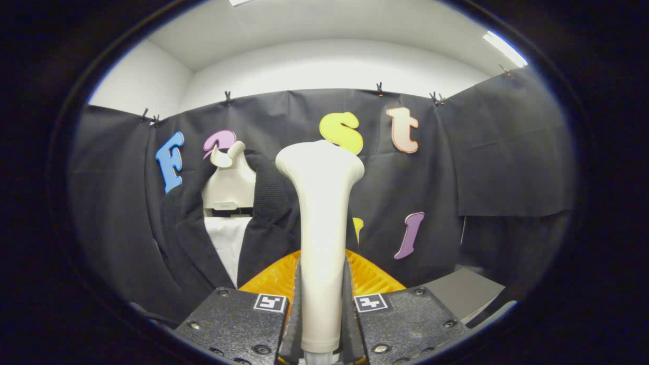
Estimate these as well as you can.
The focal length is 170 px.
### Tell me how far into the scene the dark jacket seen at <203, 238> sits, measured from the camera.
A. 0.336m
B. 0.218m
B. 0.218m

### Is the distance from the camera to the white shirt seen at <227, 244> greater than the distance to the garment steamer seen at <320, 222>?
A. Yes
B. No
A. Yes

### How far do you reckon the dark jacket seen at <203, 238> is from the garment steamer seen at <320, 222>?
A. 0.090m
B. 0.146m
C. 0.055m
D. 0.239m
D. 0.239m

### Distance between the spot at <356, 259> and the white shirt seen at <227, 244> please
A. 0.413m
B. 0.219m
B. 0.219m

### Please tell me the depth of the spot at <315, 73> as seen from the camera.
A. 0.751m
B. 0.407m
A. 0.751m

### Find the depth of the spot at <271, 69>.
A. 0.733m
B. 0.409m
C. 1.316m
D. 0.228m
A. 0.733m

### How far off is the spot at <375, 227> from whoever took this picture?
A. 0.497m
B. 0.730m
B. 0.730m

